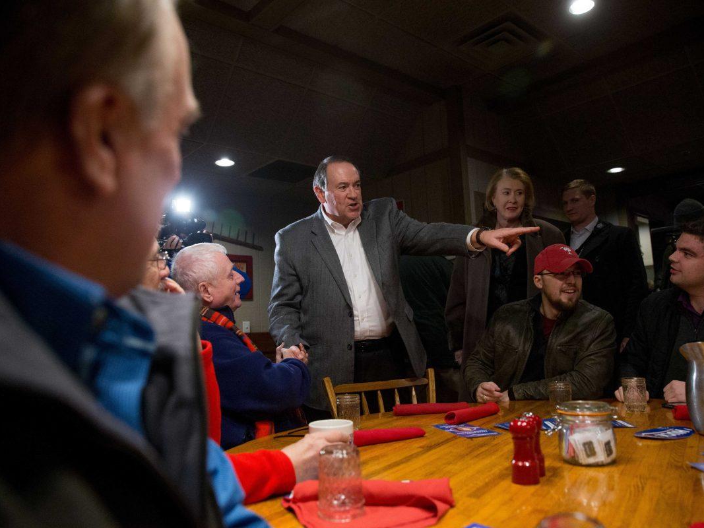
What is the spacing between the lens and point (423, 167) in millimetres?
5067

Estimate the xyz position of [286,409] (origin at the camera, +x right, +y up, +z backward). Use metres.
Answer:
(-0.24, -0.53, -1.80)

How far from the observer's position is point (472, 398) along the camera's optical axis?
247 centimetres

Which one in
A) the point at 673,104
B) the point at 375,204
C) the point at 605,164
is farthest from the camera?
the point at 605,164

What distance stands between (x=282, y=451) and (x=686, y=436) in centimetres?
110

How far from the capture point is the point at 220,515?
58 cm

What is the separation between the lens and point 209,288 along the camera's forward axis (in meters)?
1.96

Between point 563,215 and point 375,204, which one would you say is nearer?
point 375,204

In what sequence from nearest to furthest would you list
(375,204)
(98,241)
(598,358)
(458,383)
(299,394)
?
(98,241) < (299,394) < (598,358) < (375,204) < (458,383)

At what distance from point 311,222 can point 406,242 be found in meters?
0.54

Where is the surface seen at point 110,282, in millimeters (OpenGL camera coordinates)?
(-232, -18, -477)

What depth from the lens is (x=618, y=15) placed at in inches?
143

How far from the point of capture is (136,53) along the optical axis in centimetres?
45

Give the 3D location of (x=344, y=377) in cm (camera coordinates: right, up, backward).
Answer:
(-4, -56, -241)

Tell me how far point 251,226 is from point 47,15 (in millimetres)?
5820

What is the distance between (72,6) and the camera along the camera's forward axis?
1.40 feet

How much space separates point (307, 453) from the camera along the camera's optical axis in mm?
1076

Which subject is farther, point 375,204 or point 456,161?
point 456,161

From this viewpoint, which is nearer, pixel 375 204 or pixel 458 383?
pixel 375 204

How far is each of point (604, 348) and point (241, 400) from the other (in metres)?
1.60

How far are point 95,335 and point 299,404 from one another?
1.47 metres

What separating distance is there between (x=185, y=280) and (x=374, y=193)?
3.85 m

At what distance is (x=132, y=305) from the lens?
62 cm
